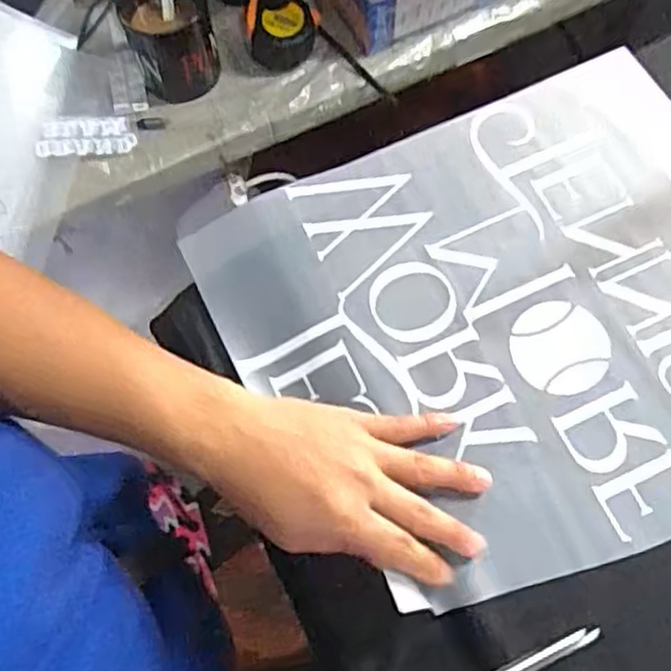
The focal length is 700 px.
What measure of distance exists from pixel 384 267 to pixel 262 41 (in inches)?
13.82

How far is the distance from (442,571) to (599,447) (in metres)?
0.13

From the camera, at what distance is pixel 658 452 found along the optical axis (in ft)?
1.47

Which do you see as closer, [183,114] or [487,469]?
[487,469]

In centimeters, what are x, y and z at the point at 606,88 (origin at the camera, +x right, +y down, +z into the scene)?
(21.1, -19.2, 54.0)

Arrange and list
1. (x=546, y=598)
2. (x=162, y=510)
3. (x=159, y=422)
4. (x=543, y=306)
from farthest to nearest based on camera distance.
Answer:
(x=162, y=510) > (x=543, y=306) > (x=546, y=598) > (x=159, y=422)

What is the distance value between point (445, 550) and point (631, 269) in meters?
0.23

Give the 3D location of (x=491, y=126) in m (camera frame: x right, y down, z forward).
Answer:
(0.120, -0.161, 0.535)

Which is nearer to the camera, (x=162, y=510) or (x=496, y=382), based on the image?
(x=496, y=382)

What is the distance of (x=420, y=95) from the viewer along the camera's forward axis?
76.1 centimetres

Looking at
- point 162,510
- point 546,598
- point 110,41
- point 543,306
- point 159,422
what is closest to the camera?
point 159,422

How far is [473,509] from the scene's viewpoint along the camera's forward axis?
1.453 feet

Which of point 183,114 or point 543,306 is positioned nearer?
point 543,306

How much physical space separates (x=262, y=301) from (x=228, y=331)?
3.2 centimetres

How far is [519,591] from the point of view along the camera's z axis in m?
0.43

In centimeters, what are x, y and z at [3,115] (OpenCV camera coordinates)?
(-32.2, -21.4, 67.5)

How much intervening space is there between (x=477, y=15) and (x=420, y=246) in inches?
14.62

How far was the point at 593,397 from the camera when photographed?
18.21 inches

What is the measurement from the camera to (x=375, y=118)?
29.89 inches

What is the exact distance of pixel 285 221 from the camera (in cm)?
51.2

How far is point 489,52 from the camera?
0.77 meters

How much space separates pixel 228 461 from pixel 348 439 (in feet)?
0.23

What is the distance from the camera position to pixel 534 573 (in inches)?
16.98
